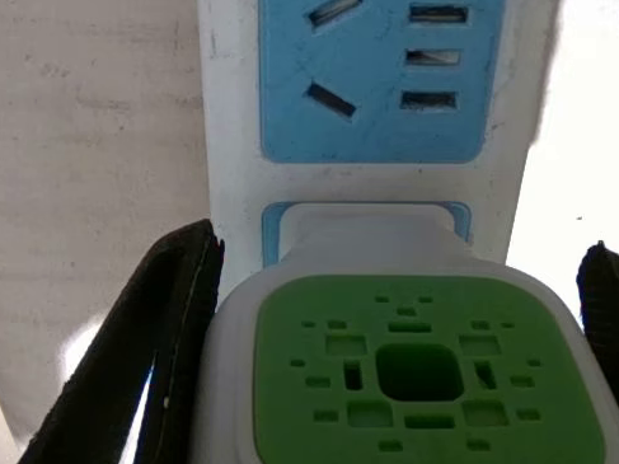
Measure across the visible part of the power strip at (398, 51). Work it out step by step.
True size ≈ 5.2 cm
Endpoints: (202, 63), (549, 43)
Apparent size = √((549 − 202)² + (63 − 43)²) = 348 px
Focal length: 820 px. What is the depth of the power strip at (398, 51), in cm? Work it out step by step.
Depth = focal length × true size ÷ apparent size = 820 × 5.2 ÷ 348 = 12.3 cm
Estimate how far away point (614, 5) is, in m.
0.186
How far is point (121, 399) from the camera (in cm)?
8.6
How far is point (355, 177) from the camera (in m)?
0.131
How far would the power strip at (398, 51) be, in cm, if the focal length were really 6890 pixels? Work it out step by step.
Depth = focal length × true size ÷ apparent size = 6890 × 5.2 ÷ 348 = 103.0 cm
